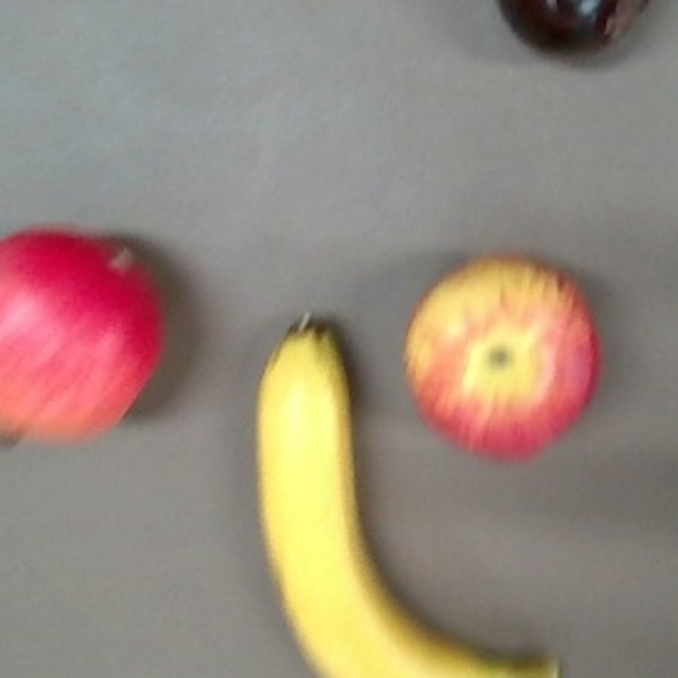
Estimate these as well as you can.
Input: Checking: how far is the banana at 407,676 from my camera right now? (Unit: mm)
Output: 397
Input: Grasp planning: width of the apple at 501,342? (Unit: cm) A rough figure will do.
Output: 7
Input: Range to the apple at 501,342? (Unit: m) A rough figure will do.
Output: 0.33
